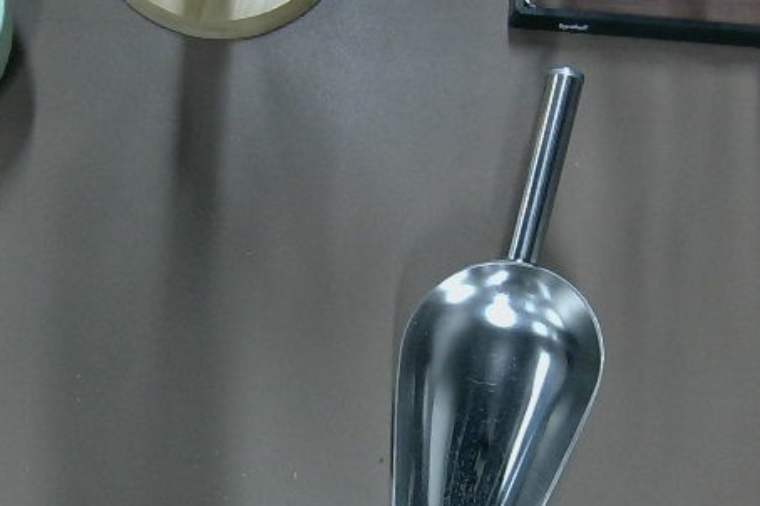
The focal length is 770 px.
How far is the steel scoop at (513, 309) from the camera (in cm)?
37.1
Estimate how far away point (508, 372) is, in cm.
37.9
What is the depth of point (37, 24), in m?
0.42
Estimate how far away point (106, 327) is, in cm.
41.1
